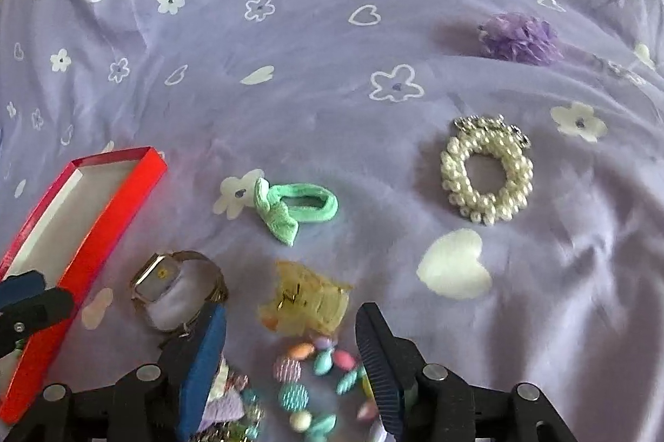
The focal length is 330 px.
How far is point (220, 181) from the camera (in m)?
0.248
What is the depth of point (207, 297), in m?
0.182
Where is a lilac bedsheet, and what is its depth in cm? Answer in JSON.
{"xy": [278, 17], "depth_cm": 36.4}
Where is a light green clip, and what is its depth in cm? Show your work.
Position in the image: (281, 219)
Endpoints: (263, 220), (316, 185)
Apparent size = sqrt((316 - 263)**2 + (220 - 185)**2) = 64 px
Actual size ~ 3.8 cm
Depth = focal length * actual size / apparent size = 330 * 3.8 / 64 = 19.6 cm
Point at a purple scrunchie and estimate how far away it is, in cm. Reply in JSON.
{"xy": [510, 36], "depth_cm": 19.5}
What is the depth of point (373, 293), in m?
0.151
